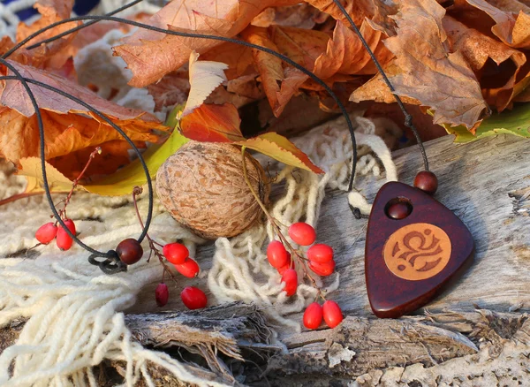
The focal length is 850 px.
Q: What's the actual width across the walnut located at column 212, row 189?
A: ~3.2 cm
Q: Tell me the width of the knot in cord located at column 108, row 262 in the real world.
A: ~0.8 cm
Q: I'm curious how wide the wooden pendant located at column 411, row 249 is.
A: ~3.4 cm
